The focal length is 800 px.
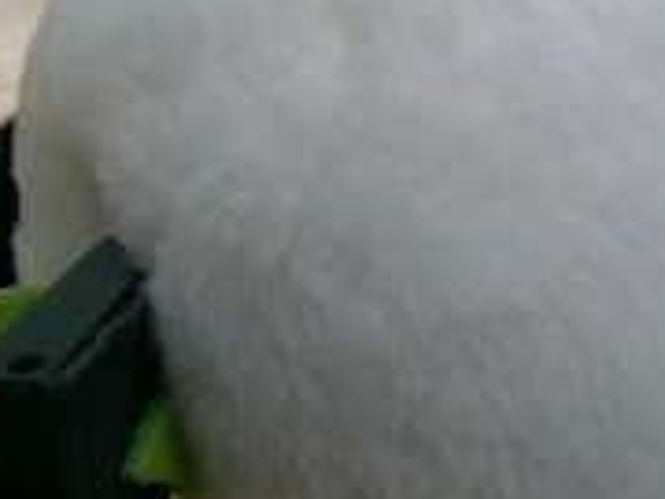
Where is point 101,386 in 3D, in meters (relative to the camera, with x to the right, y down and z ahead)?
(-0.020, 0.012, 0.073)

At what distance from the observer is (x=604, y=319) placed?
0.203 ft

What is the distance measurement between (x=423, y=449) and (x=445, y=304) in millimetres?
12

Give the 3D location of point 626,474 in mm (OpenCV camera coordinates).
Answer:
(24, 18, 63)

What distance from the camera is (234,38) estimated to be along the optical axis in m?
0.08

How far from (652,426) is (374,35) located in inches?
1.63

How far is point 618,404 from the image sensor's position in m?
0.06

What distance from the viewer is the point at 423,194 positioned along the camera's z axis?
0.07 m

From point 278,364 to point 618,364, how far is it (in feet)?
0.09

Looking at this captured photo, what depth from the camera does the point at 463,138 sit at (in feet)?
0.22

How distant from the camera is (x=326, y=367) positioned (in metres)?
0.07

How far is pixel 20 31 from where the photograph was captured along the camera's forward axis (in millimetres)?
249

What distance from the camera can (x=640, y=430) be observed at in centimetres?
6.2

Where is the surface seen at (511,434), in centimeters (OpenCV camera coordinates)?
(1.4, 1.5, 6.2)

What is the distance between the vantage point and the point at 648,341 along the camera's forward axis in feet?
0.20

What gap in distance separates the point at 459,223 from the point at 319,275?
0.040ft

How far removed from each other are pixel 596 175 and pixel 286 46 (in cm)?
3.0

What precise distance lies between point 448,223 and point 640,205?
1.6cm
